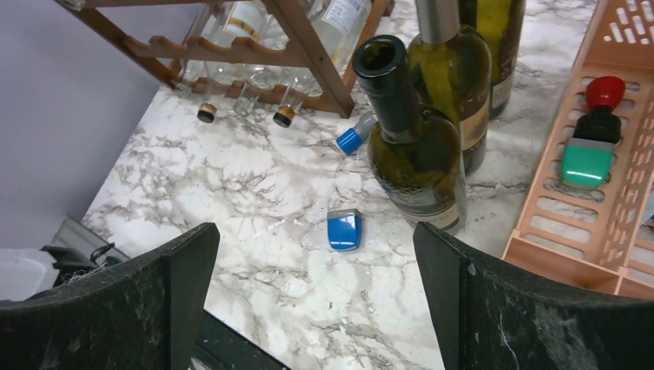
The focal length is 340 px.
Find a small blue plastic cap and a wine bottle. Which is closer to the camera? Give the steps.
Small blue plastic cap: pixel (344, 220), depth ≈ 44.5 cm
Wine bottle: pixel (414, 142), depth ≈ 23.3 cm
Compare the depths: 23.3 < 44.5
Closer to the camera: wine bottle
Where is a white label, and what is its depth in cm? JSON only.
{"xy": [344, 23], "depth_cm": 51.1}
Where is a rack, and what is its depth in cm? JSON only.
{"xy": [303, 54], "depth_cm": 40.4}
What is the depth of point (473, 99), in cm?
27.7
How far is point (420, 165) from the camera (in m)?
0.241
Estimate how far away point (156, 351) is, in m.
0.095
